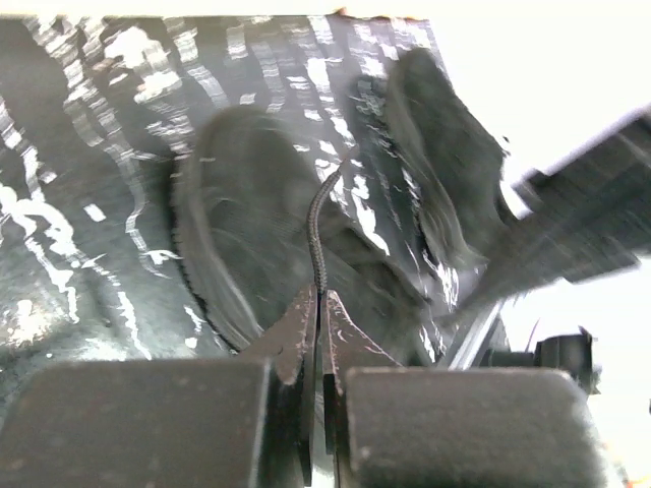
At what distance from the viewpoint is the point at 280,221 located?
9.22 inches

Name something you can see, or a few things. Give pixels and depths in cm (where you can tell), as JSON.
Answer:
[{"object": "blurred shoe", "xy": [239, 239], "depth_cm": 23.2}, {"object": "thin black lace", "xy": [314, 229]}]

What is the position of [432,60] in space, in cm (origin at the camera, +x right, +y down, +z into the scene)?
(12.4, -22.0, 46.3)

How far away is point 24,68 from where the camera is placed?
0.680 feet

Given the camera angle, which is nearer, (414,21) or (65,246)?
(65,246)

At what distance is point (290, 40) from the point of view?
0.374 m

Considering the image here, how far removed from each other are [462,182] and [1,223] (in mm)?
414

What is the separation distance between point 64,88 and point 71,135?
0.089 ft

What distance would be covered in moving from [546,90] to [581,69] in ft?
0.177

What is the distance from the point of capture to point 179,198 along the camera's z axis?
0.804 feet

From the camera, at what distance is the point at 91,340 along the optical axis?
0.684 ft

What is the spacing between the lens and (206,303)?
254 millimetres

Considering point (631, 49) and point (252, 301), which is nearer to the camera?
point (252, 301)

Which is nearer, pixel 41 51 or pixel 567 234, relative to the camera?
pixel 567 234

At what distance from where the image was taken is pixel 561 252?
0.591 ft

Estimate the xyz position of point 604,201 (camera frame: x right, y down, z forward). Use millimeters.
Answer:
(116, -19, 164)

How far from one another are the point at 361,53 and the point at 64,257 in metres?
0.396

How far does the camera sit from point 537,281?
188 millimetres
